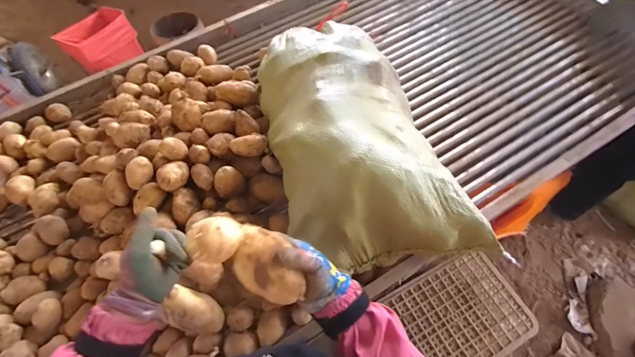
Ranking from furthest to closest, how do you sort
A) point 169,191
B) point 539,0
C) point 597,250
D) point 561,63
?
point 597,250 → point 539,0 → point 561,63 → point 169,191

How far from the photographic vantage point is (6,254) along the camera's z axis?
2.325 feet

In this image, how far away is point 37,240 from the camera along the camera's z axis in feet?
2.31

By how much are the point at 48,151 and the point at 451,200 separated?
1.05 m

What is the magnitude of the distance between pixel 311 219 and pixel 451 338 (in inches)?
35.60

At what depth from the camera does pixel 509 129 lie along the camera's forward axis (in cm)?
84.8

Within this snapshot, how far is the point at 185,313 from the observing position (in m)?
0.53

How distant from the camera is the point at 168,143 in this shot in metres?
0.68

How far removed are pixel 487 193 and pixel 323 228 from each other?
18.71 inches

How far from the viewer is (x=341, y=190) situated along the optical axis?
52.5 cm

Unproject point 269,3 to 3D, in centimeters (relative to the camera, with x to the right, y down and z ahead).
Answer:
(-17.4, -63.8, 108.8)

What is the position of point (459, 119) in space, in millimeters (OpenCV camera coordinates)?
(419, -173, 876)

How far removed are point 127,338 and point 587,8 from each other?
156.6 centimetres

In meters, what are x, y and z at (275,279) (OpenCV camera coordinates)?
(-0.051, 0.126, 0.368)

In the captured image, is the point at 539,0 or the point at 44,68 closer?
the point at 539,0

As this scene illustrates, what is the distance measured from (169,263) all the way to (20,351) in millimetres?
432

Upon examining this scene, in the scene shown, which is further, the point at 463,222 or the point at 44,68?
the point at 44,68

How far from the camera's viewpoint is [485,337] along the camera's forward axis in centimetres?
109.5

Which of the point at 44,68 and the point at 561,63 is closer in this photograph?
the point at 561,63

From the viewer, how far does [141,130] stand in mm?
737

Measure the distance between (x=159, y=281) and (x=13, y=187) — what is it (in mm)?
693

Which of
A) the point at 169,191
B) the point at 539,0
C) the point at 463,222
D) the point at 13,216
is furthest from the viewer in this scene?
the point at 539,0

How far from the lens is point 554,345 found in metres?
1.38
